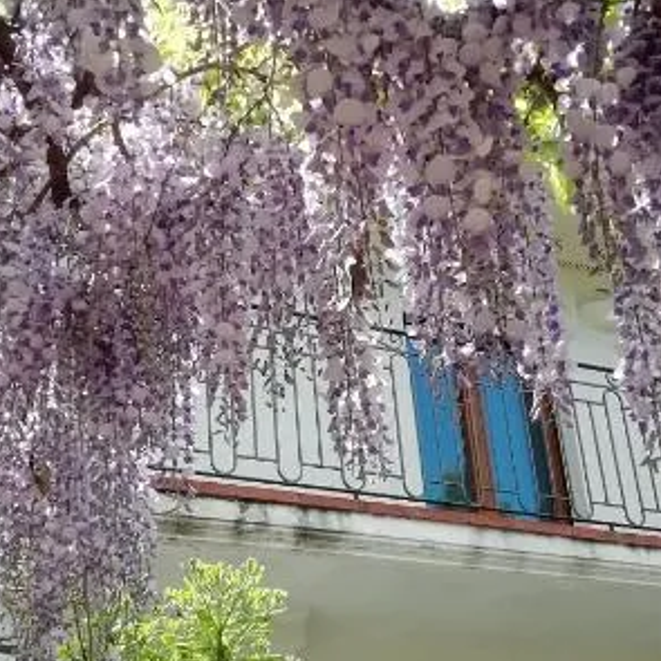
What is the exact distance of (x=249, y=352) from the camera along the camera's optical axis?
289 centimetres

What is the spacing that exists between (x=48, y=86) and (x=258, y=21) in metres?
0.89

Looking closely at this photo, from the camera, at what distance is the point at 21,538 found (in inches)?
126

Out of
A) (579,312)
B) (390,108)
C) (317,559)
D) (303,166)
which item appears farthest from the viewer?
(579,312)

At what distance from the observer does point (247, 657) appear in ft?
13.0

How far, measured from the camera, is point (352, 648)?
6.00m

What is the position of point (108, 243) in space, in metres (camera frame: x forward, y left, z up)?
(2.84, 0.44, 0.17)

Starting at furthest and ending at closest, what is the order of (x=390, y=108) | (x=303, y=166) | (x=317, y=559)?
1. (x=317, y=559)
2. (x=303, y=166)
3. (x=390, y=108)

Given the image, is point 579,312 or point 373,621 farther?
point 579,312

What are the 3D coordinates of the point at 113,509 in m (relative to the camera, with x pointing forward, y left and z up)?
(3.14, 0.48, -0.39)

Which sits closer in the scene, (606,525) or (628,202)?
(628,202)

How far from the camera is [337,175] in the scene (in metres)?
2.00

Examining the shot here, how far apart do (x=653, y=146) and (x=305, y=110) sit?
17.8 inches

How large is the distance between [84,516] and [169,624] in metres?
0.96

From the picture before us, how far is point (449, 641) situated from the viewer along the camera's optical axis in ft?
20.5

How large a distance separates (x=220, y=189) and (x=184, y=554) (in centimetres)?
261

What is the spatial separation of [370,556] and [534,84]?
3560 mm

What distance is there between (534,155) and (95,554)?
50.8 inches

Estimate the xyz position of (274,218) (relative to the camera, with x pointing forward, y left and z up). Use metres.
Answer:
(2.77, 0.11, 0.22)

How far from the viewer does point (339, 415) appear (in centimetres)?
282

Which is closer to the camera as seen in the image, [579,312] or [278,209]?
[278,209]

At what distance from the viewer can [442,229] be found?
200 cm

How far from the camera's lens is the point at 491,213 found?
1882 mm
